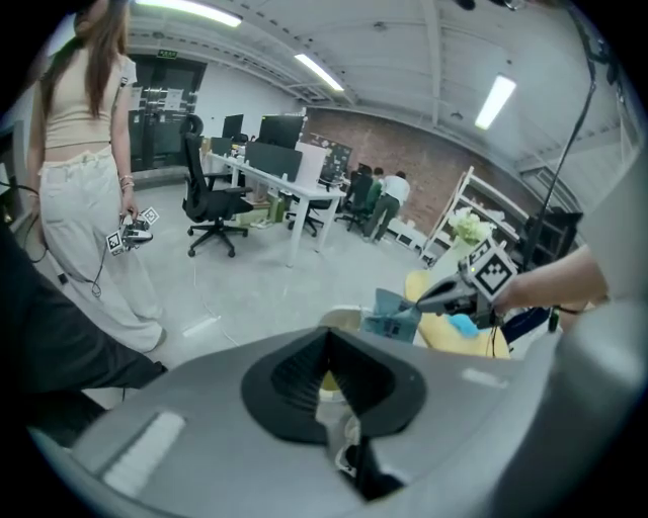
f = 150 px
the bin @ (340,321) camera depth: 0.527 m
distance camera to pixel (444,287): 0.266 m
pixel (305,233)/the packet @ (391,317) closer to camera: The packet @ (391,317)
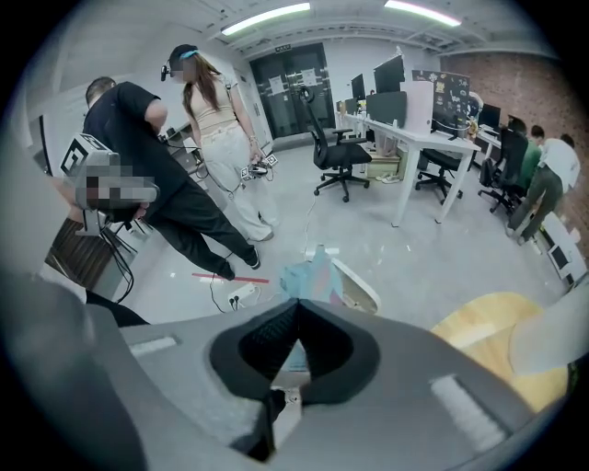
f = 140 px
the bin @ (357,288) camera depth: 0.292 m
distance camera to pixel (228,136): 0.726 m
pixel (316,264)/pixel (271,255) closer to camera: Pixel (316,264)
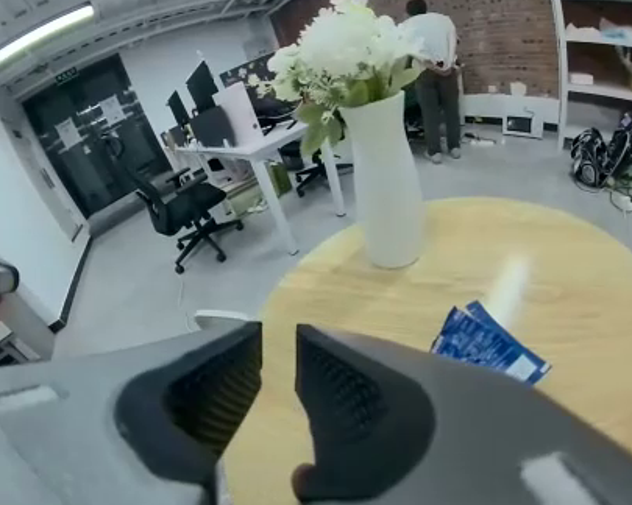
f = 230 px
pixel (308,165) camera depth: 2.665 m
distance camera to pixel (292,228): 1.778 m
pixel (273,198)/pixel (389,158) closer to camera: Pixel (389,158)
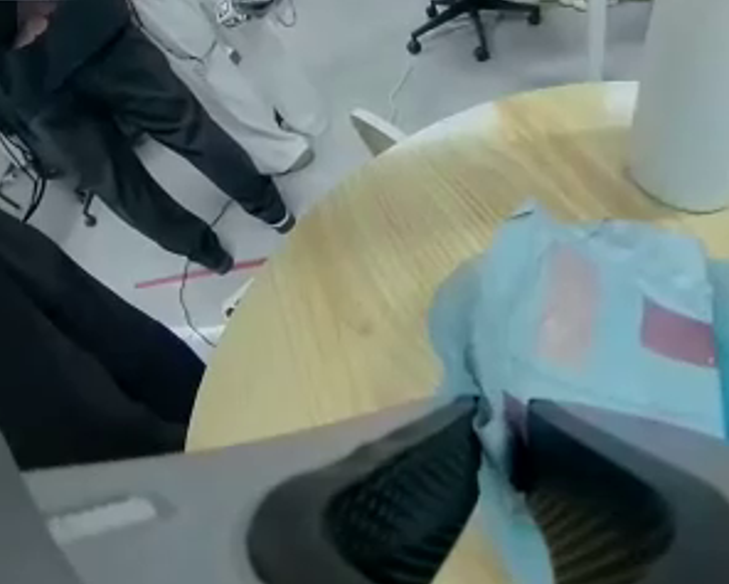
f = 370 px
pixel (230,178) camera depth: 1.165 m
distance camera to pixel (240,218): 1.529 m
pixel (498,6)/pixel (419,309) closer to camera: Pixel (419,309)
